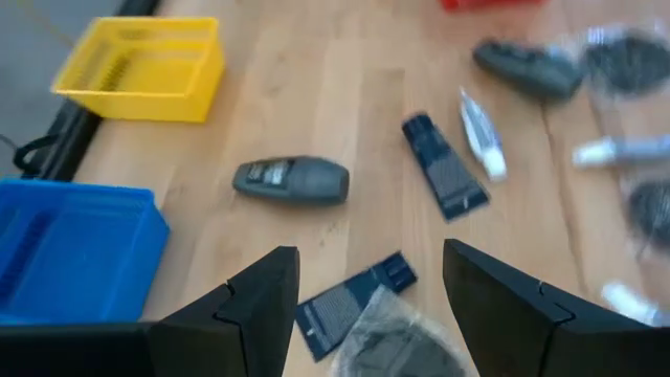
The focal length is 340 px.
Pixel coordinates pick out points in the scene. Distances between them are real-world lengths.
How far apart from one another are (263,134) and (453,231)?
217mm

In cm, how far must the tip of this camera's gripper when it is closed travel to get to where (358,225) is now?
20.0

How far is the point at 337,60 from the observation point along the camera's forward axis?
0.405m

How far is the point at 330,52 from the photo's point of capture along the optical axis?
411 millimetres

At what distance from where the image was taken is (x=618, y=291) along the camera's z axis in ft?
0.818

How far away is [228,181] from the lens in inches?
13.48

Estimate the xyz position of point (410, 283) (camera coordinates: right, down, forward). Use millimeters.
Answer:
(57, 72, 266)

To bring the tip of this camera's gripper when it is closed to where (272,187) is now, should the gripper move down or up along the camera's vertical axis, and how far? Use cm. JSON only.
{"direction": "up", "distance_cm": 2.3}

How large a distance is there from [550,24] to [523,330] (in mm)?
458

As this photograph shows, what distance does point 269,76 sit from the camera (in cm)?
40.2

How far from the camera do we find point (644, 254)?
10.77 inches

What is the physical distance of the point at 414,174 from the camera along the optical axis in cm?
32.7

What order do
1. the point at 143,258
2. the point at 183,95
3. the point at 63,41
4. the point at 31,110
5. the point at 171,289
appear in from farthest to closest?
the point at 63,41
the point at 31,110
the point at 183,95
the point at 171,289
the point at 143,258

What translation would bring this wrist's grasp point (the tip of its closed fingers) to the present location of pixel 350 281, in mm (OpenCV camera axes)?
(0, 52, 162)

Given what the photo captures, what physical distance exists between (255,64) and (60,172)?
0.241 metres

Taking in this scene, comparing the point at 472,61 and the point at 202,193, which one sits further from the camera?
the point at 472,61

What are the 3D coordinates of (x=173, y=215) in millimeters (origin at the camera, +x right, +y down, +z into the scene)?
(-161, 23, 331)

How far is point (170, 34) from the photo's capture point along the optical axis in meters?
0.388

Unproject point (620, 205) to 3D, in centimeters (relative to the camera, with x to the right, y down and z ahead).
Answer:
(24.7, 1.2, 29.3)

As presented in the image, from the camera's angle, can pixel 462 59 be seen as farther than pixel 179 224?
Yes

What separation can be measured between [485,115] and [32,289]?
447mm

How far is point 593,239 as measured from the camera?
28.3cm

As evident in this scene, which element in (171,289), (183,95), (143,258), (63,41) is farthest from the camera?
(63,41)

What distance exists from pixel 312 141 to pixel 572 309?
0.310 m

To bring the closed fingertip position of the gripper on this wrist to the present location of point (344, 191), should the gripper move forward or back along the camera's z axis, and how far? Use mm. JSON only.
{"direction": "forward", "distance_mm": 186}

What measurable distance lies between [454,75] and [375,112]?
101 millimetres

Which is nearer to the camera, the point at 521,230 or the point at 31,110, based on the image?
the point at 521,230
